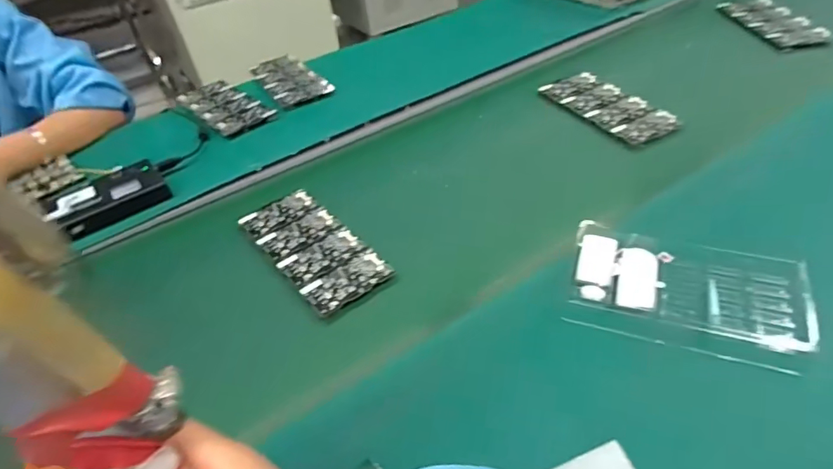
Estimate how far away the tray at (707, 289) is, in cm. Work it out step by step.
Endpoints: (571, 276), (819, 325)
Real size ~ 25.7 cm
Size in pixels = sqrt((819 - 571)**2 + (325 - 276)**2) = 253 px
Focal length ~ 470 px
Depth = focal length * real size / size in pixels = 470 * 25.7 / 253 = 47.7 cm
